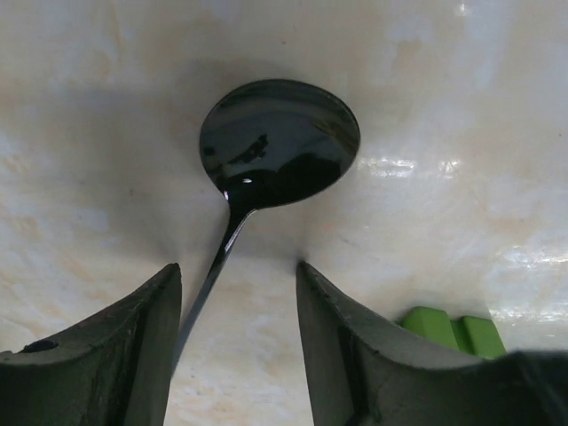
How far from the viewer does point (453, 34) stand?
0.300 feet

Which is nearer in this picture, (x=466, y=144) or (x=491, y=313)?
(x=466, y=144)

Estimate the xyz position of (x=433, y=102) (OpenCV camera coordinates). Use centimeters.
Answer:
(3.8, -2.9, 10.3)

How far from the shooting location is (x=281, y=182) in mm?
113

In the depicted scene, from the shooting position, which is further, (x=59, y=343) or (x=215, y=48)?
(x=215, y=48)

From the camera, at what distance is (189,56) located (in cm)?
9.4

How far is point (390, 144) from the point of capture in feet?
0.37

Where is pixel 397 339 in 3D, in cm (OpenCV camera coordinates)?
(2.2, 2.5, 7.9)

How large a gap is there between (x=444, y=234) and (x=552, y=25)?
0.220ft

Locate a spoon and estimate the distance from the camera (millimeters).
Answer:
(279,142), 104 millimeters

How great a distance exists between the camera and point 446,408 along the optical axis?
0.05 meters

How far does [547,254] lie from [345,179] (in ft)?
0.26

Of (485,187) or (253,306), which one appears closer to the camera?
(485,187)

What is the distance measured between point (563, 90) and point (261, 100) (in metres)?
0.07

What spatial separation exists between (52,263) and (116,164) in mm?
67

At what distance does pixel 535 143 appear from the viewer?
0.11 meters

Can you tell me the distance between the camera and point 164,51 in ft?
0.31

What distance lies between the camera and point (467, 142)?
11.1cm
